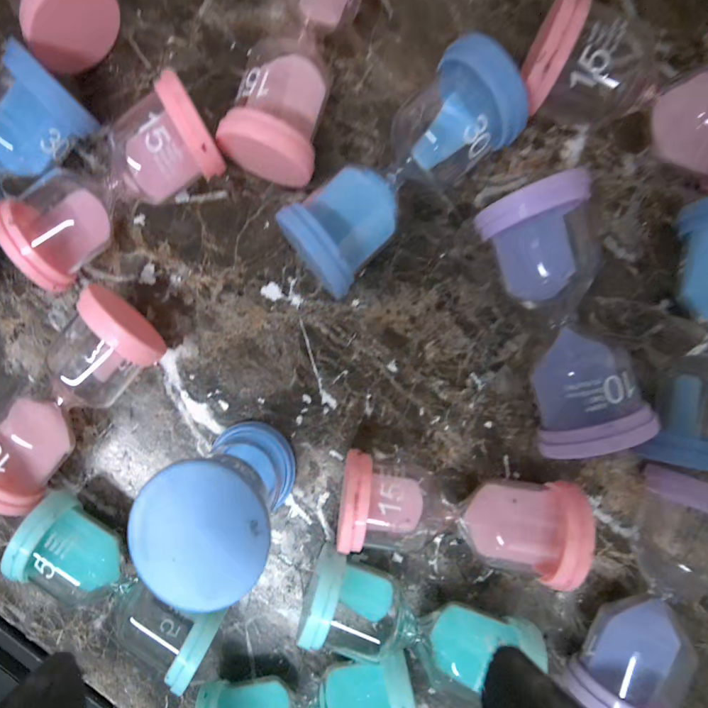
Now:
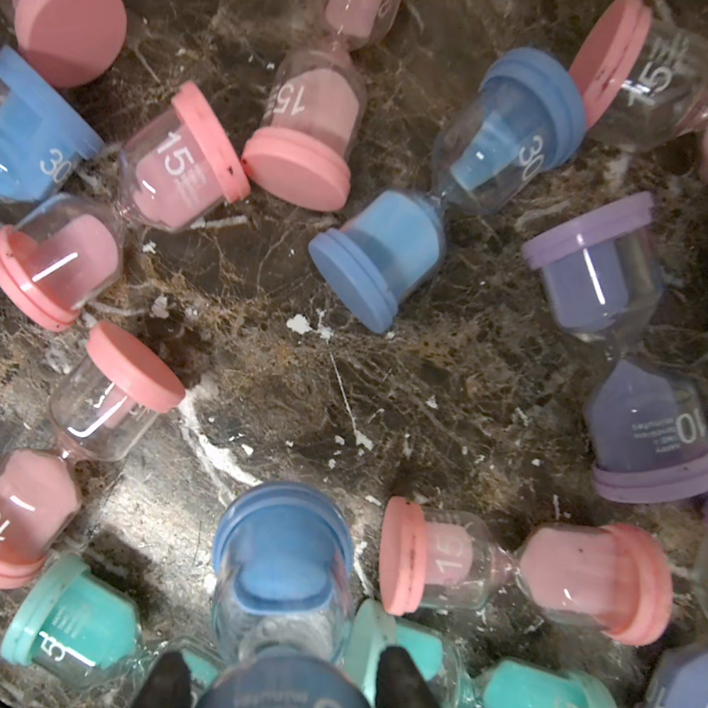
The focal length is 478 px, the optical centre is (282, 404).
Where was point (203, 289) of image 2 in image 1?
[187, 257]
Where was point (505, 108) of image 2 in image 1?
[461, 91]
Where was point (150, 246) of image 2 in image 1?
[140, 218]
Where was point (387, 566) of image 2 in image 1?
[340, 510]
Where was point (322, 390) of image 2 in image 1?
[291, 352]
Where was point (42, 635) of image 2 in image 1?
[35, 556]
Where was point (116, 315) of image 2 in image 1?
[110, 280]
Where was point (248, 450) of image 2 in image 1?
[224, 406]
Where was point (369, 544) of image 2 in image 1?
[331, 495]
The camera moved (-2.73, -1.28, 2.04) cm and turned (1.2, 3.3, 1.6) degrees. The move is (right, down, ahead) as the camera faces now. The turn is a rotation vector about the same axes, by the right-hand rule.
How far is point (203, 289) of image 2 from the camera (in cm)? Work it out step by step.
Match in image 1: (187, 257)
Lens distortion: small, but non-square pixels can throw off triangulation
Estimated depth ≈ 21.5 cm
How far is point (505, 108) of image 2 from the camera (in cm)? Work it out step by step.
Match in image 1: (461, 91)
Lens distortion: small, but non-square pixels can throw off triangulation
Estimated depth ≈ 17.3 cm
